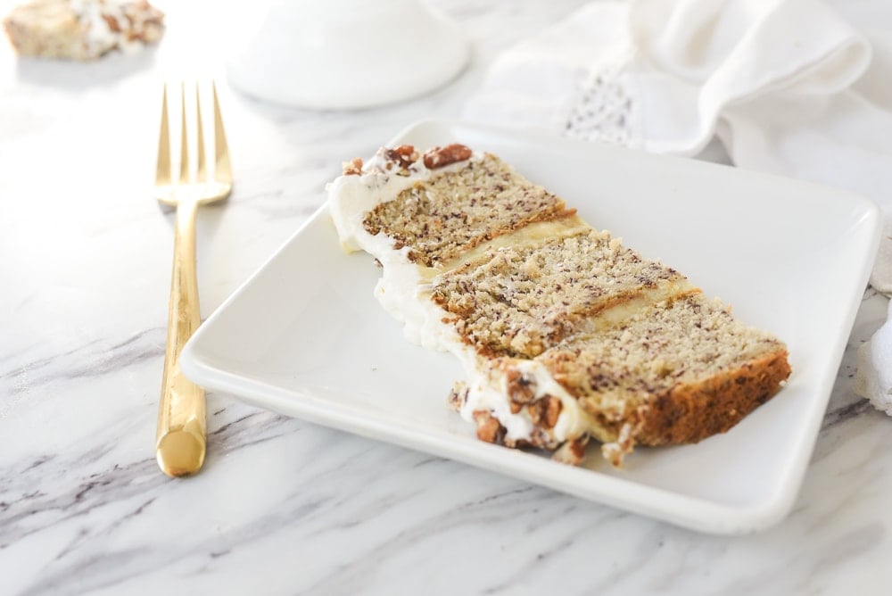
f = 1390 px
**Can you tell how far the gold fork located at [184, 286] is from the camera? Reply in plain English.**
The camera sees the gold fork located at [184, 286] at a depth of 54.3 centimeters.

